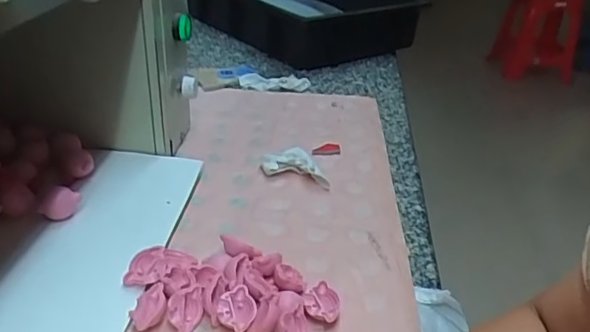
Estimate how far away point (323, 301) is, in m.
0.401
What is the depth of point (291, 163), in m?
0.573
